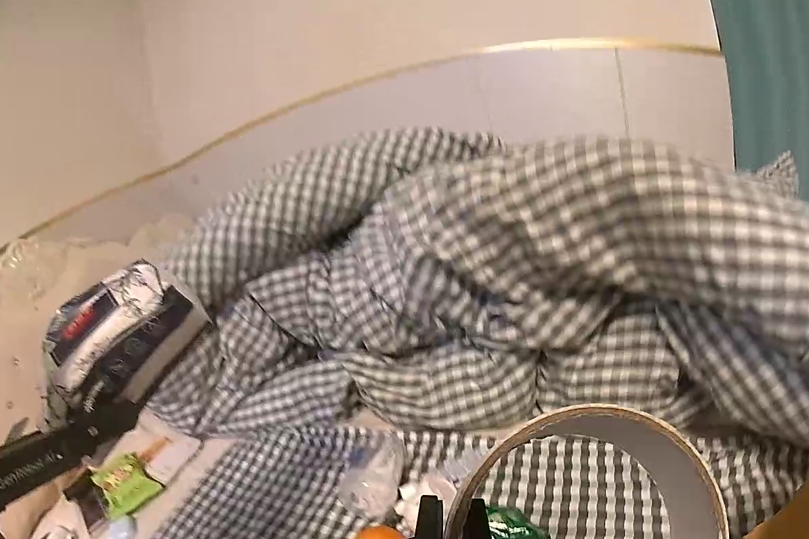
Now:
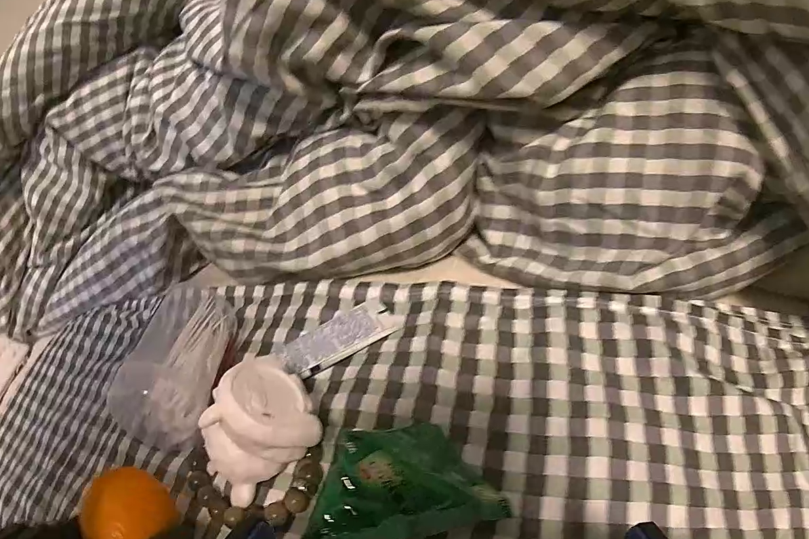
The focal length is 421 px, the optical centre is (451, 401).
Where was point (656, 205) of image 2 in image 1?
[626, 393]
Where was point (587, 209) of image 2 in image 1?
[592, 397]
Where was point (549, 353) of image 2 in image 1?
[572, 473]
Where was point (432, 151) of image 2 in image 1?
[514, 367]
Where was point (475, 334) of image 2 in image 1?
[536, 464]
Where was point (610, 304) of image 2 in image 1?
[604, 446]
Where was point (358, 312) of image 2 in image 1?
[476, 452]
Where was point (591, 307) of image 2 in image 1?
[594, 448]
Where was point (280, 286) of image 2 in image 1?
[426, 433]
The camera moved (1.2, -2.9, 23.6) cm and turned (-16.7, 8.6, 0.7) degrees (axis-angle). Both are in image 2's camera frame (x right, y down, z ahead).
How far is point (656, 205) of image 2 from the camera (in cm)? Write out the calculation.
Match in image 1: (626, 393)
Lens distortion: too large to triangulate
Estimated depth: about 18.7 cm
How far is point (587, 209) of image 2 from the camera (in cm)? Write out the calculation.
Match in image 1: (592, 397)
Lens distortion: too large to triangulate
Estimated depth: about 20.8 cm
